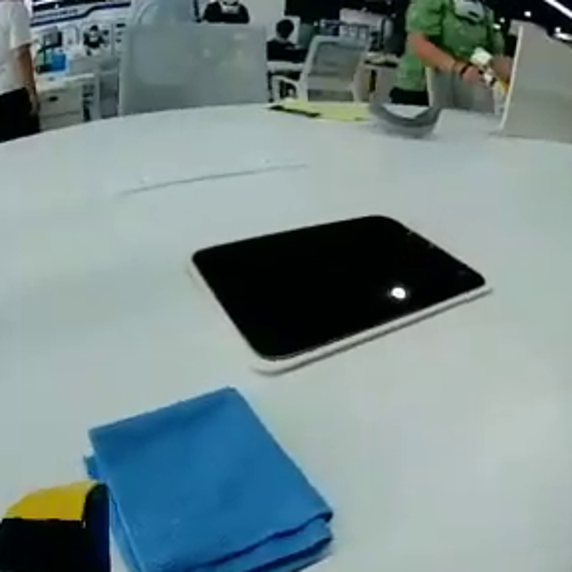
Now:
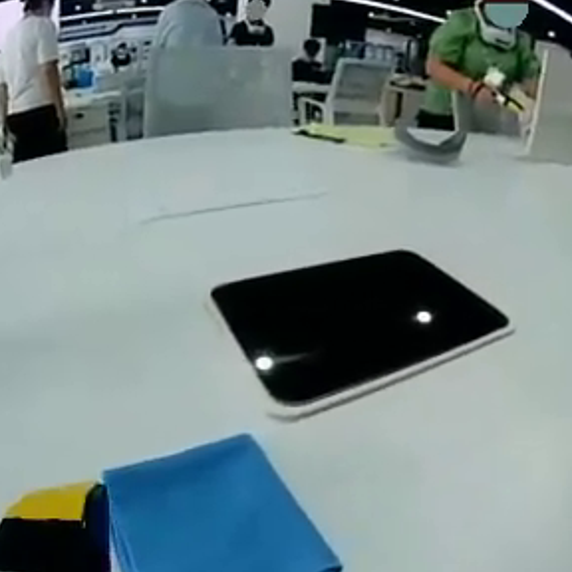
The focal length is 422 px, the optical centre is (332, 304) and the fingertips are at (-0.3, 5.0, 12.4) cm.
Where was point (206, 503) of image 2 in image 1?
[193, 456]
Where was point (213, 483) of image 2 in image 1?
[199, 436]
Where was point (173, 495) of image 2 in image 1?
[160, 449]
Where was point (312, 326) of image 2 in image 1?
[294, 286]
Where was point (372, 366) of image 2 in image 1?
[354, 322]
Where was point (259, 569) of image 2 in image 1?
[249, 518]
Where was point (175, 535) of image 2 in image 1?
[164, 488]
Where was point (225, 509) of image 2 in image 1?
[212, 460]
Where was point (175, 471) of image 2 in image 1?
[161, 426]
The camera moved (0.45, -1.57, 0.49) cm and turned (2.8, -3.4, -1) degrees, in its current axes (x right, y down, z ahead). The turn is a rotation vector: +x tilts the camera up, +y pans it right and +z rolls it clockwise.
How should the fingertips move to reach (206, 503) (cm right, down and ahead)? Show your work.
In image 1: (193, 456)
Lens distortion: too large to triangulate
Depth by eye: about 18.3 cm
Right of the camera: about -6.1 cm
Down from the camera: about 9.7 cm
Offset = (right, down, depth) - fingertips = (-6.1, 9.7, 18.3) - (-0.3, 5.0, 12.4) = (-5.8, 4.7, 5.9) cm
Is that point where the fingertips would close? no
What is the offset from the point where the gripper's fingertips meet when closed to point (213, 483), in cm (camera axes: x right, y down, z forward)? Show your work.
In image 1: (199, 436)
Lens distortion: too large to triangulate
Depth by eye: about 19.3 cm
Right of the camera: about -6.0 cm
Down from the camera: about 9.0 cm
Offset = (right, down, depth) - fingertips = (-6.0, 9.0, 19.3) - (-0.3, 5.0, 12.4) = (-5.7, 4.0, 6.9) cm
Is that point where the fingertips would close? no
